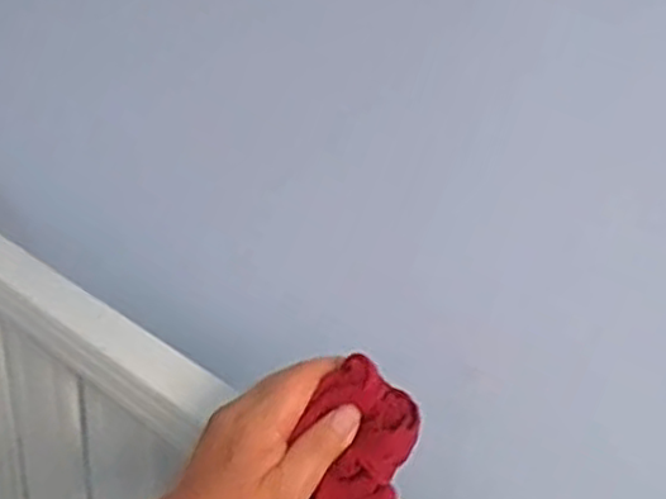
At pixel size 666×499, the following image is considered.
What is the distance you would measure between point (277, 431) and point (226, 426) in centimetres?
2.8

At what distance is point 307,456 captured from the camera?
0.413m

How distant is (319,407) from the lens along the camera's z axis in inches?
16.78

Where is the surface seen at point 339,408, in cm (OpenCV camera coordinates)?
(0.3, 8.3, 42.1)

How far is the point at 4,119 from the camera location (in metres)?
1.029

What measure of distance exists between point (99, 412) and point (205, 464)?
22.5 centimetres

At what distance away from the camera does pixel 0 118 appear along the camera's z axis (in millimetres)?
1024

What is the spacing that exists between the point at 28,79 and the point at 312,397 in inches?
31.70

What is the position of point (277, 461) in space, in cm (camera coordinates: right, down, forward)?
(-2.8, 10.9, 41.0)

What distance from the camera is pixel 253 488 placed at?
39.7 cm

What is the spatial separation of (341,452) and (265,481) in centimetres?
4.4

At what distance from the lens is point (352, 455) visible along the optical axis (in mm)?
423

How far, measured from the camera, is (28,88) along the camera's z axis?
1061 mm

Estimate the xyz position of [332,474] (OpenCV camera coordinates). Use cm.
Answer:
(-0.1, 11.9, 42.2)

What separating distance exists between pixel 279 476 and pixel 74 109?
85.8 cm

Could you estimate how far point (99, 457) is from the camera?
0.628 m

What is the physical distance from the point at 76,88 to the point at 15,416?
58.7 cm

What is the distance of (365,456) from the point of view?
419mm
